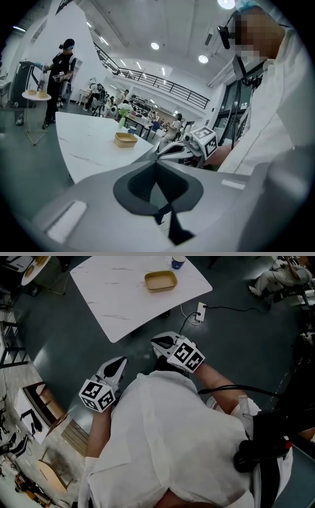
camera to pixel <195, 92> distance pls
In centimeters, please. Roughly is fine. Answer in a sentence. Answer: I'd say 424 centimeters.
Where along the depth axis is pixel <204, 82>, counting from the camera? In centimeters, please. Roughly is fine. Tell me briefly. Answer: Roughly 417 centimeters from the viewpoint.
From the camera's point of view, is pixel <208, 157> or pixel <177, 89> farther away? Tell me briefly. Answer: Farther: pixel <177, 89>
Let me know the depth of pixel <129, 99>. In centimeters, please. Roughly is fine. Tell me briefly. Answer: 463 centimeters from the camera.
In this picture, how far from the camera is pixel <140, 86>? In centimeters, please. Roughly is fine. Tell me briefly. Answer: 454 centimeters, roughly.
How far off is pixel <122, 64> from whoever took this picture? In centimeters, please. Roughly is fine. Tell me briefly. Answer: Approximately 459 centimeters.
